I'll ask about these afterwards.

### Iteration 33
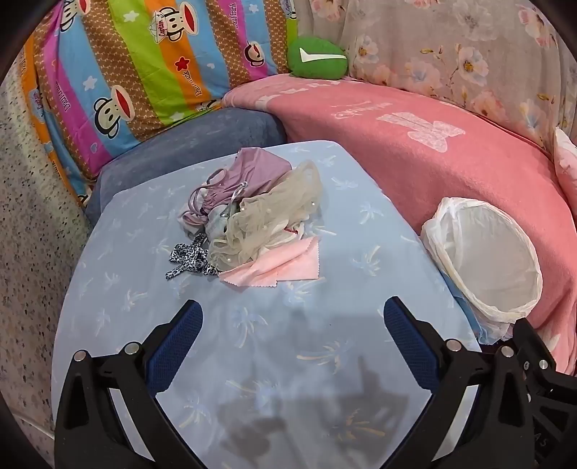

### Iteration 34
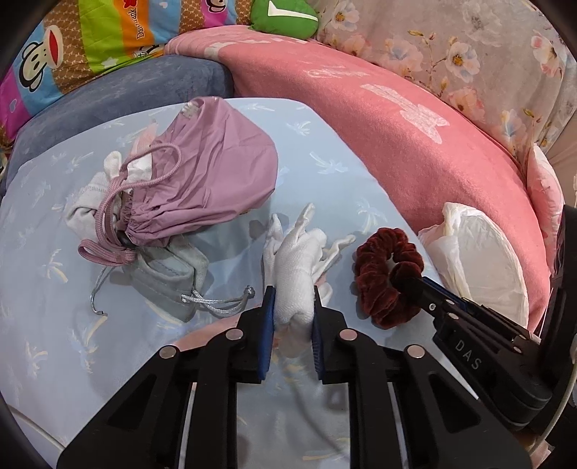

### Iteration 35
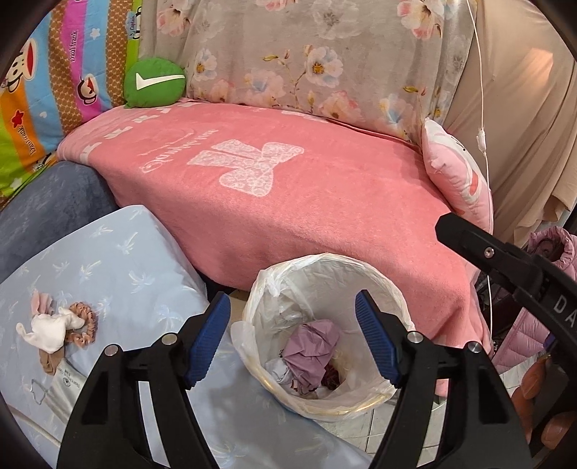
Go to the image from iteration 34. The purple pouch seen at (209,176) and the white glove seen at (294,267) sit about 0.09 metres from each other.
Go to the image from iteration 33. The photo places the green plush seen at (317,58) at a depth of 0.95 metres.
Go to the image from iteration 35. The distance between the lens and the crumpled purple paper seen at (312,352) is 0.41 metres.
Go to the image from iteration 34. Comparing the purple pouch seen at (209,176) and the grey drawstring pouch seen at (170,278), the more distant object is the purple pouch.
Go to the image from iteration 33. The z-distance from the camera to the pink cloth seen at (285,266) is 0.28 metres.
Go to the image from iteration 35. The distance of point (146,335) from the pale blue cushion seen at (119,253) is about 0.17 metres.
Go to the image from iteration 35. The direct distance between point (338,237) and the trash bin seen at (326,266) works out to 0.05 metres.
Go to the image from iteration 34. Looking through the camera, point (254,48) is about 0.47 metres away.
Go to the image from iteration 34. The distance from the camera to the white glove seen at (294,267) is 0.11 metres.
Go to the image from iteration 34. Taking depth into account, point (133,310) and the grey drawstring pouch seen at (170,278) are 0.06 metres apart.
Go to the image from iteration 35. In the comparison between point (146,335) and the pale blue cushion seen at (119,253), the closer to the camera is point (146,335).
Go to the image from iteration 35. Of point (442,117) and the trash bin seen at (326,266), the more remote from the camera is point (442,117).
